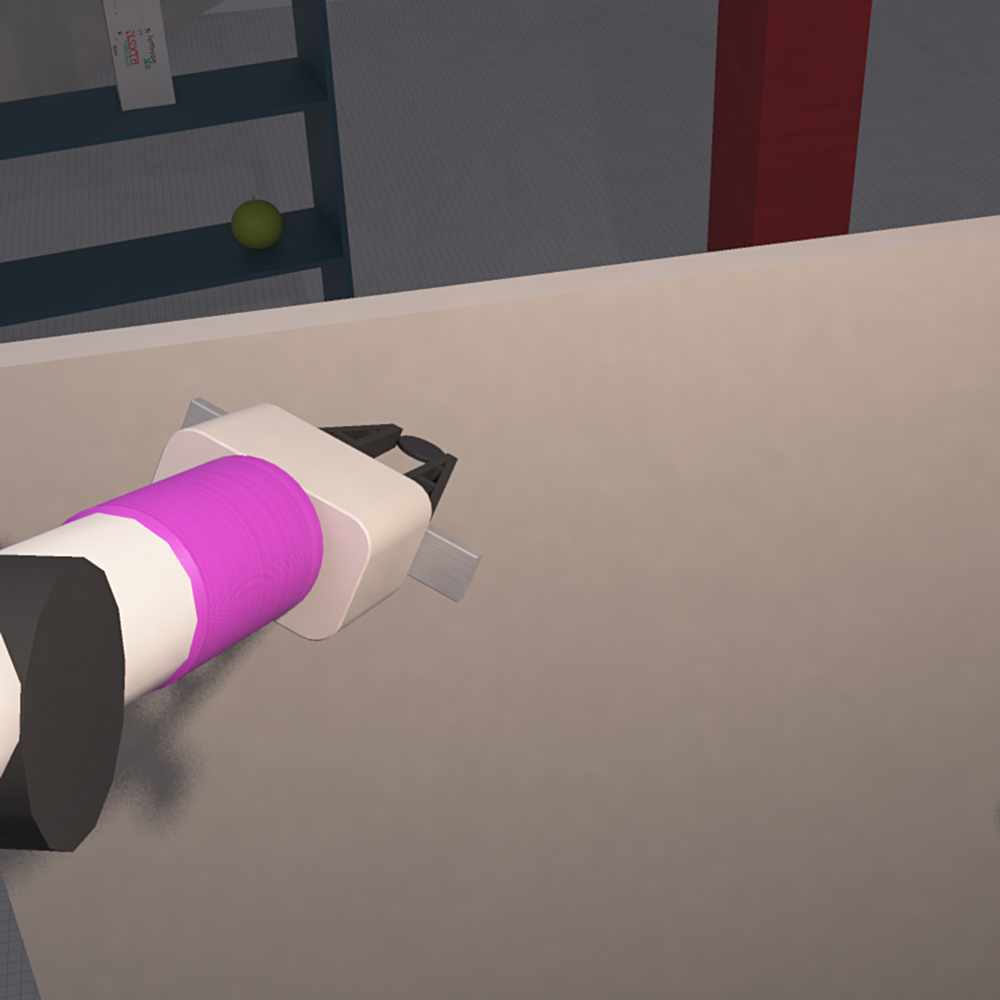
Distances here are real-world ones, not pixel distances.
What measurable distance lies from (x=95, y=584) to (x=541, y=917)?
25.36 inches

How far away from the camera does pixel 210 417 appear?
506 millimetres

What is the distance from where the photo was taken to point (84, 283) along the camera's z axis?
7.346ft

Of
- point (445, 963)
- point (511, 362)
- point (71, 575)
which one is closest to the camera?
point (71, 575)

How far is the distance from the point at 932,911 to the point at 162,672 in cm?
74.6

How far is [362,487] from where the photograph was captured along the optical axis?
466 mm

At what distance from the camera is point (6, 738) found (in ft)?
0.902

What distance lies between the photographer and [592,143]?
3736mm

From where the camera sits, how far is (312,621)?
456mm

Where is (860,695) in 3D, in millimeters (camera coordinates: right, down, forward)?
(196, 106, 876)

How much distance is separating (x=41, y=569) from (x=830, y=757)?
66.0 cm

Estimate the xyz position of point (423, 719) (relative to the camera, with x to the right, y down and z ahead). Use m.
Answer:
(-0.039, 0.112, 0.820)

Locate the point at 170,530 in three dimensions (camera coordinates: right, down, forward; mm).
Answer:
(-79, 7, 385)

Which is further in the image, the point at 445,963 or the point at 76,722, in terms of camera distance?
the point at 445,963

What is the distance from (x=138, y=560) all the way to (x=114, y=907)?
0.535m

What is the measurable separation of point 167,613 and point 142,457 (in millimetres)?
338

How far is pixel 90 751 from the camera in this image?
331 millimetres

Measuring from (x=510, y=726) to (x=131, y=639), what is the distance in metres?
0.493

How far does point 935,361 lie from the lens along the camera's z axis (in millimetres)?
757

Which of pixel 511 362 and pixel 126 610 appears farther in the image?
pixel 511 362

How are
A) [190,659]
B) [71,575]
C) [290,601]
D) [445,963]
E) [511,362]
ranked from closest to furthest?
[71,575], [190,659], [290,601], [511,362], [445,963]

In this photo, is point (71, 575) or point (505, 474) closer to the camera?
point (71, 575)

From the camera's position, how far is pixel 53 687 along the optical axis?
309 mm
